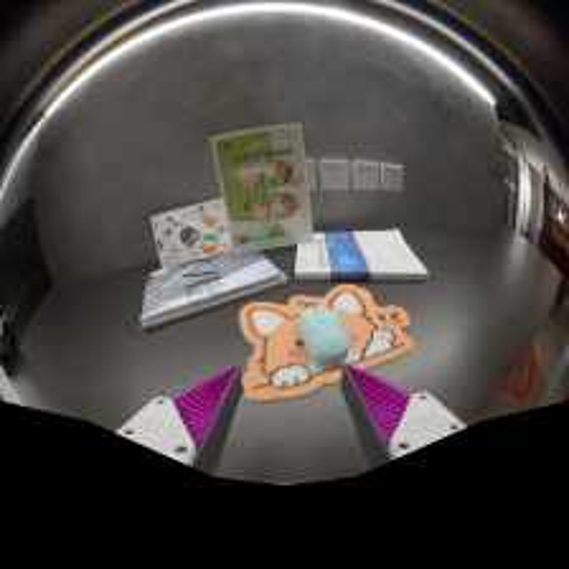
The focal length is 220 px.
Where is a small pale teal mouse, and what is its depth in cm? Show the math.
Pixel: (323, 336)
Edges: (305, 345), (341, 327)
Span in pixels = sqrt((341 - 305)^2 + (345 - 327)^2) = 40 px
Physical span ≈ 5.3 cm
Depth = focal length * physical span / span in pixels = 220 * 5.3 / 40 = 29.1 cm
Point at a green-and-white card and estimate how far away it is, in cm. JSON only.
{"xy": [262, 174], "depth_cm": 48.3}
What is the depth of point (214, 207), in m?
0.561
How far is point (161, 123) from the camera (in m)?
0.414
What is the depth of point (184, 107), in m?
0.406
